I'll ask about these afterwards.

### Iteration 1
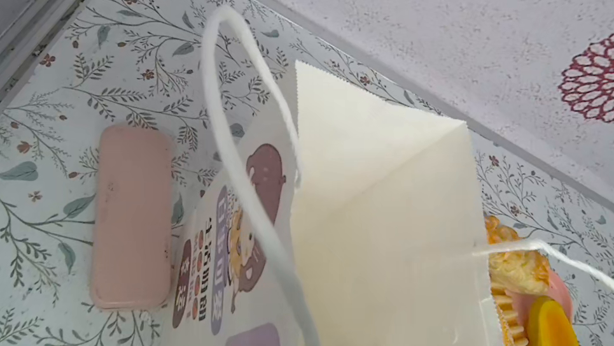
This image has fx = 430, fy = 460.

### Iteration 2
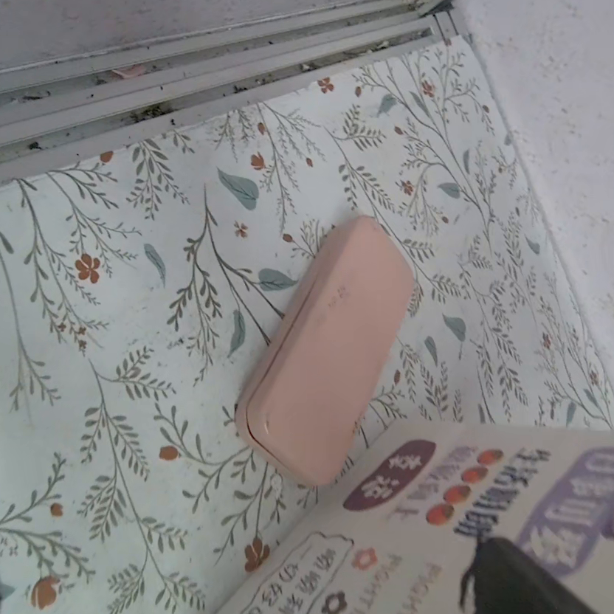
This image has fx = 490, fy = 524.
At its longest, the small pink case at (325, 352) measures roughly 6.4 in.
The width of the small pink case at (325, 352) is 2.9 in.
